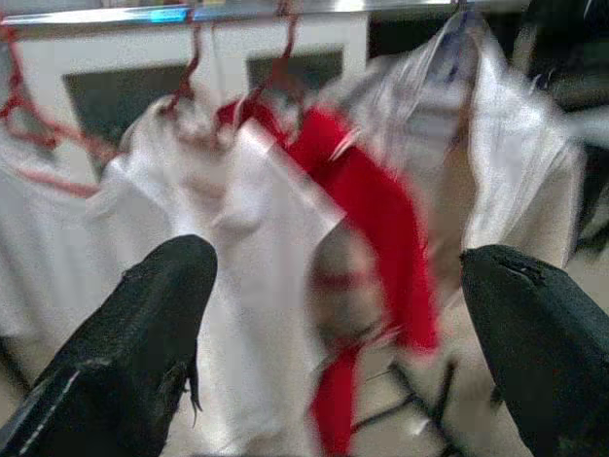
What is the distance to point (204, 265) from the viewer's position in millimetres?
92

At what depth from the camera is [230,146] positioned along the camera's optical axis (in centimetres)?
38.1

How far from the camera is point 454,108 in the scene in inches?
19.18

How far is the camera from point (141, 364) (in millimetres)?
63

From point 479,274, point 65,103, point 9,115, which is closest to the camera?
point 479,274

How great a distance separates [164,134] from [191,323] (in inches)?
14.38

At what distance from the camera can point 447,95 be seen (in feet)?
1.583

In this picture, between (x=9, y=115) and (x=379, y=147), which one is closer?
(x=9, y=115)

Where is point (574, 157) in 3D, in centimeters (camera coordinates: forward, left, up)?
(44.3, -30.8, 8.2)

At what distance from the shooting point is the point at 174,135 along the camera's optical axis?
40.7 cm

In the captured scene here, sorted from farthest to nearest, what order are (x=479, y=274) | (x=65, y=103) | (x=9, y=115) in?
(x=65, y=103) → (x=9, y=115) → (x=479, y=274)

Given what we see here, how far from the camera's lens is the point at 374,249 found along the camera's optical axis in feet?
1.245

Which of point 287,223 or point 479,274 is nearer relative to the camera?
point 479,274

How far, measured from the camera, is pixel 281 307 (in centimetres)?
42.3

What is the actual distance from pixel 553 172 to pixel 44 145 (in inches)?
21.06

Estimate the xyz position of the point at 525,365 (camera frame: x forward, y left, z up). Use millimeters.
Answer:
(74, -42, -26)

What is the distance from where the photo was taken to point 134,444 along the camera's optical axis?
0.218 feet

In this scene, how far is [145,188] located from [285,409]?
0.315 m

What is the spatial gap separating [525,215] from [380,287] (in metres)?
0.238

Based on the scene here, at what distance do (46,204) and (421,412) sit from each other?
90.2 centimetres

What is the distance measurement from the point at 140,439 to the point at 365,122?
0.504m

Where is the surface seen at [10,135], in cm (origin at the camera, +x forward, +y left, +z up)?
(37.0, 27.8, 8.8)

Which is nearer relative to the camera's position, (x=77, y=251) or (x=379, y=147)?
(x=77, y=251)
